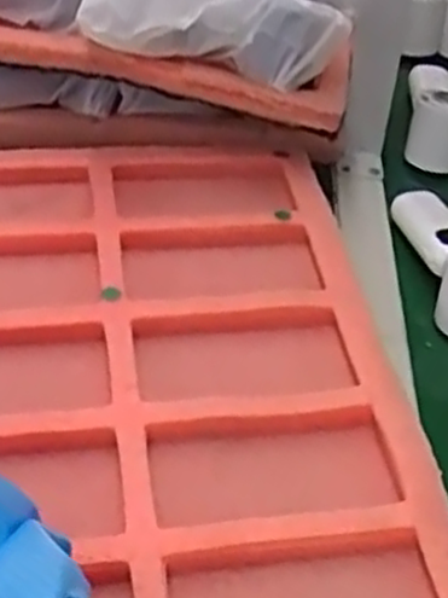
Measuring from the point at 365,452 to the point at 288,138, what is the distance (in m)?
0.324

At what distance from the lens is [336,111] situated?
0.680m

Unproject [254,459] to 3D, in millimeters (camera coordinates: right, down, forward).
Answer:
(18, 95, 500)

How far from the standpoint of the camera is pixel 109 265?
0.603 meters

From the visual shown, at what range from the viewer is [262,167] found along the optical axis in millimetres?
716

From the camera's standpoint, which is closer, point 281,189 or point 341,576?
point 341,576

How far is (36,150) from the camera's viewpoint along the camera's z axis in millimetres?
692

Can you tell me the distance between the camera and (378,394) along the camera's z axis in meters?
0.515

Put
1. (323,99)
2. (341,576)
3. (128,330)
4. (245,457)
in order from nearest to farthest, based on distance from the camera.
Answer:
1. (341,576)
2. (245,457)
3. (128,330)
4. (323,99)

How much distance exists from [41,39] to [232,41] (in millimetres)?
142

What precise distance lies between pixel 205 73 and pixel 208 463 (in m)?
0.306

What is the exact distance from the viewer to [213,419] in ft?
1.650

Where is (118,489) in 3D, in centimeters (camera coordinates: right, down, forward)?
(-5.8, 10.5, 46.6)

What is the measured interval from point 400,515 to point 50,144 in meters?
0.418

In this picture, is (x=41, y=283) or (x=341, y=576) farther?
(x=41, y=283)

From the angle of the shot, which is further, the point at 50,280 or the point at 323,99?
the point at 323,99

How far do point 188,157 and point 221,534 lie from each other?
360 millimetres

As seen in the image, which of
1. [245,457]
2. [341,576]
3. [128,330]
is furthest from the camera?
[128,330]

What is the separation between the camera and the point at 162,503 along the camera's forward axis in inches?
18.23

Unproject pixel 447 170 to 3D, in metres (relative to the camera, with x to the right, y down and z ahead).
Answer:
(0.193, -0.108, 0.752)

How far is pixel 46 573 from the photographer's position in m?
0.311

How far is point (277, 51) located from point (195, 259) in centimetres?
16.2

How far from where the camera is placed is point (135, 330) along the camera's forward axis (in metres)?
0.561
